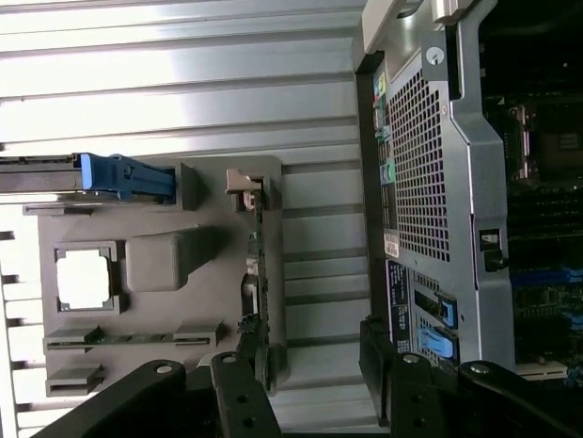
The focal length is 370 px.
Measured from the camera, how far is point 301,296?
34.0 centimetres

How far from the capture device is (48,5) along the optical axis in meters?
0.330

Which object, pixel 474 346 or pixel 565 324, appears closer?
pixel 474 346

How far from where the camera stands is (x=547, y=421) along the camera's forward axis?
8.2 centimetres

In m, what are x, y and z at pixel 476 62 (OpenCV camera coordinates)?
(0.092, -0.078, 0.183)

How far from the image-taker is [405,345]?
0.324 m

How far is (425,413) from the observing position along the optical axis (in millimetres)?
82

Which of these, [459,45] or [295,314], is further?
[295,314]

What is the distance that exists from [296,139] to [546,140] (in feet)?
0.710

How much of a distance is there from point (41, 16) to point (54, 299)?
0.832 feet

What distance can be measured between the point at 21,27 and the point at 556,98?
1.563 ft

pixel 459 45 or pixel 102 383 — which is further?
pixel 102 383

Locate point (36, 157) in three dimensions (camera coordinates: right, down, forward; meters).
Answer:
(-0.125, -0.030, 0.180)

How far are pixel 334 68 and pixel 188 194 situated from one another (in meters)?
0.171

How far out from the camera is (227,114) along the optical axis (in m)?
0.333

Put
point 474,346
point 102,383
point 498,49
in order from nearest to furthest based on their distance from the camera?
point 474,346
point 498,49
point 102,383

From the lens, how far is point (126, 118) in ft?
1.093

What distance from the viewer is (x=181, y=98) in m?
0.333

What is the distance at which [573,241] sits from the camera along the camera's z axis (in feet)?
1.051

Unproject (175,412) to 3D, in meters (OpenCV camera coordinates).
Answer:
(-0.032, 0.053, 0.101)

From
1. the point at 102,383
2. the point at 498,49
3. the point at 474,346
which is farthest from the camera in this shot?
the point at 102,383

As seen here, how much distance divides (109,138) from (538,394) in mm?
352

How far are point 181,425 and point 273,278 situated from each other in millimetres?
231
